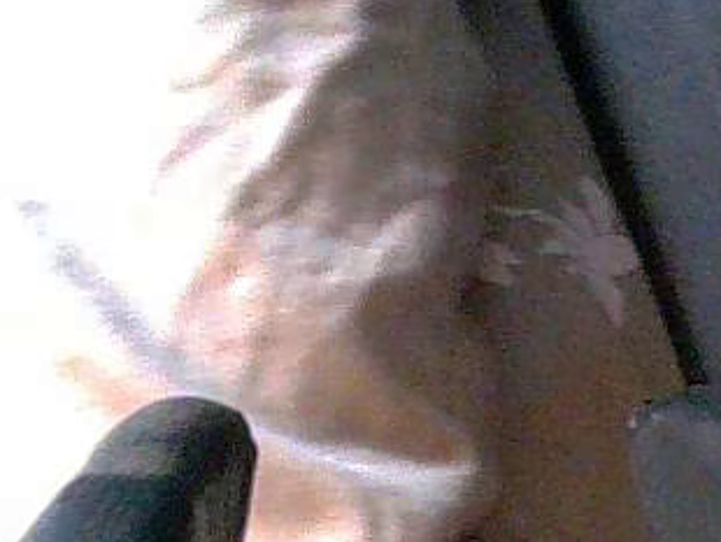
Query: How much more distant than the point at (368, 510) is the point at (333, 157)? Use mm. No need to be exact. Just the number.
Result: 50
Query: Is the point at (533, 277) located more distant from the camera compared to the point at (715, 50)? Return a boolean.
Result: True
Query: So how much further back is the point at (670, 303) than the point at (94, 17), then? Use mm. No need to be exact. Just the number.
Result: 77
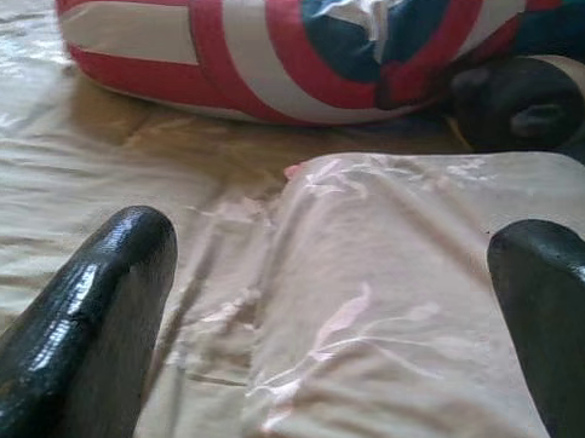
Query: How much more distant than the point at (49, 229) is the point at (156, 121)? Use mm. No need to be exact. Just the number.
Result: 194
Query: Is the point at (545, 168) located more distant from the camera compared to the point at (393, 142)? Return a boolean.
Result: False
